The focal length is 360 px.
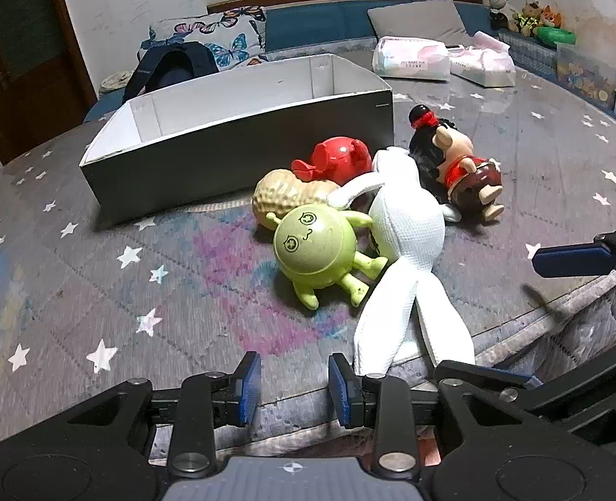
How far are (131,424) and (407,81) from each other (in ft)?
1.850

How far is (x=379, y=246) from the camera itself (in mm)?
220

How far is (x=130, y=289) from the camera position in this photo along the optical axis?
9.91 inches

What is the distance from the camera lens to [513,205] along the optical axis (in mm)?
286

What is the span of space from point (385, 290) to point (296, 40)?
195.5cm

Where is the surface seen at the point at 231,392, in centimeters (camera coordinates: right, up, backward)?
(-2.4, -4.5, -10.4)

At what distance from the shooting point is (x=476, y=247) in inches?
10.02

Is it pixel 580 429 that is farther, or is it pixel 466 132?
pixel 466 132

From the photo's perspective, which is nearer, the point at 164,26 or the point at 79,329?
the point at 79,329

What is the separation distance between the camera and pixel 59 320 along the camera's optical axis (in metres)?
0.233

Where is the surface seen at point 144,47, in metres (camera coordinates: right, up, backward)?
(-0.838, 1.082, -1.490)

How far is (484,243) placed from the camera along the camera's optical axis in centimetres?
25.7

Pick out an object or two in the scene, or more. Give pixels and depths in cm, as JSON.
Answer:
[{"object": "grey box", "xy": [244, 141], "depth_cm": 27.8}, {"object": "red toy", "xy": [336, 159], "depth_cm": 26.5}, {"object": "green round toy", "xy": [316, 245], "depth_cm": 20.3}, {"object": "counter", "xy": [54, 302], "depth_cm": 24.8}, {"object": "peanut toy", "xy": [286, 190], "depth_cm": 25.3}]

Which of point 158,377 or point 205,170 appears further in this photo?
point 205,170

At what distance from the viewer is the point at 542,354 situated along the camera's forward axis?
0.210 meters

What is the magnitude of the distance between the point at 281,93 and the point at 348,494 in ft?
1.489

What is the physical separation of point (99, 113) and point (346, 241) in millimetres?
1360

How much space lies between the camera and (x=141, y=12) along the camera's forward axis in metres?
1.494
